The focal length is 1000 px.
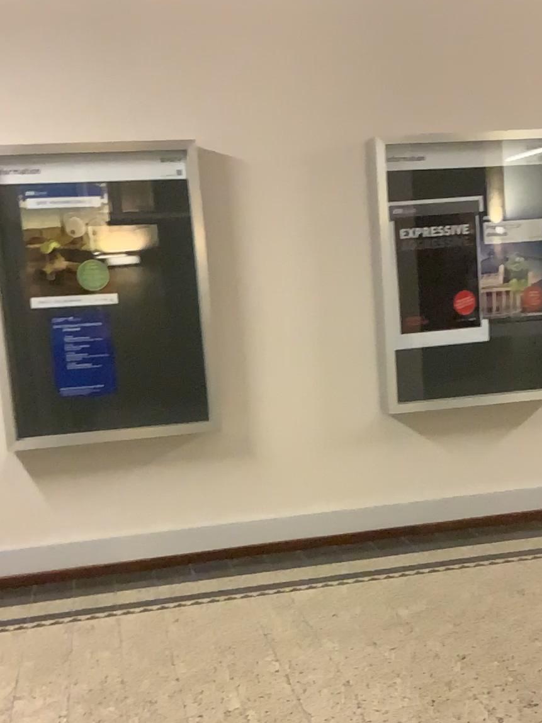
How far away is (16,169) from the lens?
5.17 meters

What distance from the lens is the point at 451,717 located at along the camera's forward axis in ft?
10.8

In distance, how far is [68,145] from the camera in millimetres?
5161

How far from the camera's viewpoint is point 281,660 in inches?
154

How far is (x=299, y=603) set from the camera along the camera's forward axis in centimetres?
458
